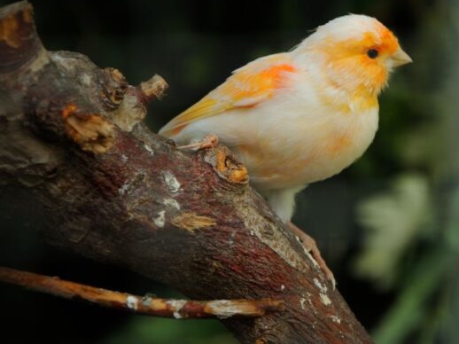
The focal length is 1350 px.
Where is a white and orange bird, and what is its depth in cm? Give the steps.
Position in the image: (300, 110)
Edges: (239, 158), (396, 38)
Size in pixels = √((396 − 239)² + (158 − 38)²) = 198 px
Physical size ≈ 6.4 cm
Distance from the camera = focal length × physical size ÷ size in pixels = 1350 × 6.4 ÷ 198 = 43.6 cm
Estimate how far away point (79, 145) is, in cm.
36.5
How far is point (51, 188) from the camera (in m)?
0.372
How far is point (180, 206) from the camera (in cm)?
38.7
